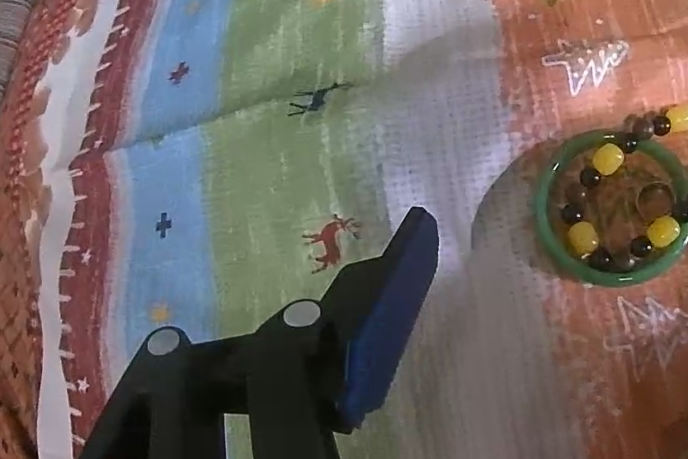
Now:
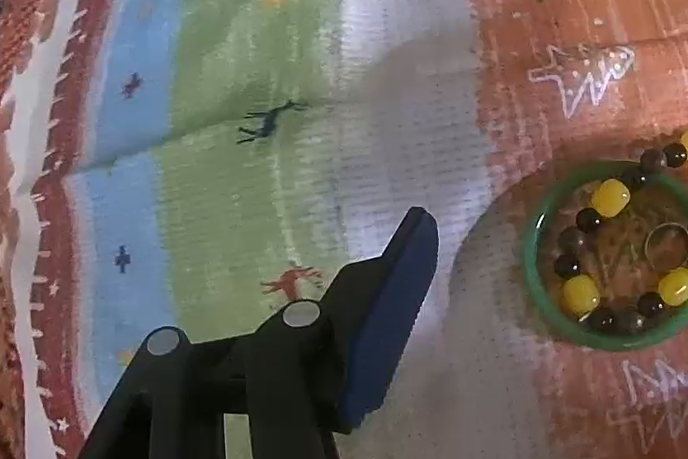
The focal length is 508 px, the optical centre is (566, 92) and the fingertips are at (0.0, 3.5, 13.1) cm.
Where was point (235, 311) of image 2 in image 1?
[277, 264]
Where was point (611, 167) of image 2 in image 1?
[608, 135]
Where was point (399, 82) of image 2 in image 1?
[434, 66]
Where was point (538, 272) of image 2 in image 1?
[548, 218]
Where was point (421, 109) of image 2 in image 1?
[452, 87]
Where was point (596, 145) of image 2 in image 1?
[597, 118]
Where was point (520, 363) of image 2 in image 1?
[530, 295]
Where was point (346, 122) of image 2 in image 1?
[387, 97]
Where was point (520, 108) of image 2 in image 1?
[535, 86]
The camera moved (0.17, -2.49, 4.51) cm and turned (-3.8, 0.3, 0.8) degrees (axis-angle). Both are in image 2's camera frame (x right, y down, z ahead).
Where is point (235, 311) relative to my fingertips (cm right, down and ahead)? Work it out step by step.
Match in image 1: (277, 264)
Lens distortion: too large to triangulate
Depth by eye ≈ 17.9 cm
Right of the camera ≈ -15.1 cm
Down from the camera ≈ 9.9 cm
Offset = (right, down, depth) - fingertips = (-15.1, 9.9, 17.9) - (0.0, 3.5, 13.1) = (-15.1, 6.4, 4.8) cm
Between the fingers? no
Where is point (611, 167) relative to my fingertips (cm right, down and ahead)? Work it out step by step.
Match in image 1: (608, 135)
Lens distortion: small
Corrected for the turn = (608, 135) rotated by (3.8, -0.3, -0.8) degrees = (606, 101)
Shift in y = 101 - 167 = -66 px
Pixels from centre = 101 - 92 = 9 px
Depth = (focal length · move down - pixels from centre · move ahead) / shift = (508 · (-2.49) - 9 · 4.51) / (-66) = (-1264.92 - 40.59) / (-66) = -1305.51 / (-66) = 19.8 cm
Right of the camera = (x - centre x) · depth / focal length = (611 - 566) · 19.8 / 508 = 1.8 cm
Down from the camera = (y - centre y) · depth / focal length = (167 - 92) · 19.8 / 508 = 2.9 cm
Offset = (right, down, depth) - fingertips = (1.8, 2.9, 19.8) - (0.0, 3.5, 13.1) = (1.8, -0.6, 6.7) cm
Between the fingers? no
